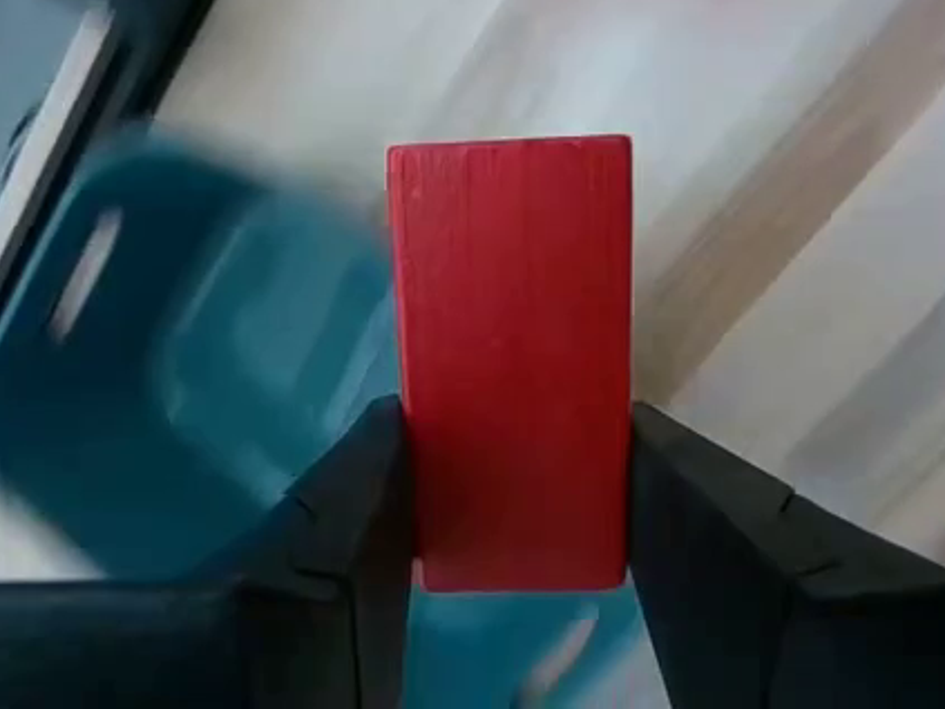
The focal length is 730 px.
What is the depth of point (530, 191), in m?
0.087
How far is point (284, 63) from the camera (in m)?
0.267
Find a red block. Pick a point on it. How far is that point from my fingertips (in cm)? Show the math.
Where the fingertips would meet: at (511, 440), depth ≈ 11.0 cm
Red block: at (510, 209), depth ≈ 8.7 cm
Forward = object depth - fingertip depth = 8.7 - 11.0 = -2.3 cm
Right of the fingertips ≈ -0.2 cm
Down from the fingertips ≈ -3.2 cm
Total distance = sqrt(forward^2 + right^2 + down^2) = sqrt((-2.3)^2 + (-0.2)^2 + (-3.2)^2) = 3.9 cm
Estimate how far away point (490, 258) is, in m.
0.088
